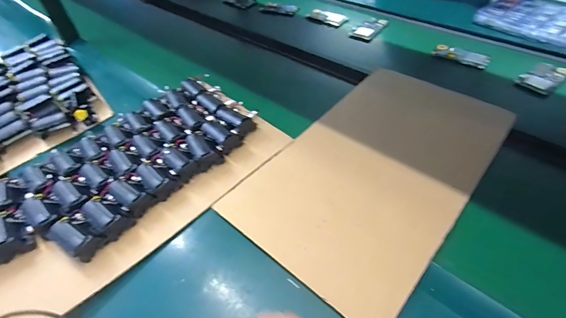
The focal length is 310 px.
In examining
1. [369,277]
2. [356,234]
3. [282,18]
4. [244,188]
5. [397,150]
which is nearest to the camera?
[369,277]

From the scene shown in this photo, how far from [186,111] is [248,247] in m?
0.310

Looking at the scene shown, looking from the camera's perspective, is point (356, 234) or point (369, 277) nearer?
point (369, 277)

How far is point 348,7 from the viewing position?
100.1cm

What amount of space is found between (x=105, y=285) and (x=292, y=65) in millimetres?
1165

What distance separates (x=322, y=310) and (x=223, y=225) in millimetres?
195

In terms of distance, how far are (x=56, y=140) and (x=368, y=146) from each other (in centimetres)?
65.9

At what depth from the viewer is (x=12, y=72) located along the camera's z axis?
2.615ft

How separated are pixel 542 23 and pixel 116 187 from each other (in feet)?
3.444

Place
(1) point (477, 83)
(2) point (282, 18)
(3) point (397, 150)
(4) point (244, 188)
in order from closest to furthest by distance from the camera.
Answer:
(4) point (244, 188) → (3) point (397, 150) → (1) point (477, 83) → (2) point (282, 18)

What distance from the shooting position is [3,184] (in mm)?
524

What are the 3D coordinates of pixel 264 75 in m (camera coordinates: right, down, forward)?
(-0.086, -0.403, 1.512)

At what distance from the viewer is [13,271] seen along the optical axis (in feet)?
1.499

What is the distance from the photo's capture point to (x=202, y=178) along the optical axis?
1.832 ft

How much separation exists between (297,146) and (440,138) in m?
0.258

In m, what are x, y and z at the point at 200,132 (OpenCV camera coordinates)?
(-0.152, -0.049, 0.583)

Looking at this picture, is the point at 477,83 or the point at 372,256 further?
the point at 477,83

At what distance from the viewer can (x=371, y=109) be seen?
62.3 cm

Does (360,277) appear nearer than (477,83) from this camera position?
Yes

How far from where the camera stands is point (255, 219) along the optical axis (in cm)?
49.0

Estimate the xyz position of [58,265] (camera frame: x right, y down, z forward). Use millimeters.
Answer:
(-329, 156, 462)

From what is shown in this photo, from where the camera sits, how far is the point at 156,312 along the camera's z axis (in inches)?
17.02

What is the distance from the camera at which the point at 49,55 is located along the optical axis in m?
0.835
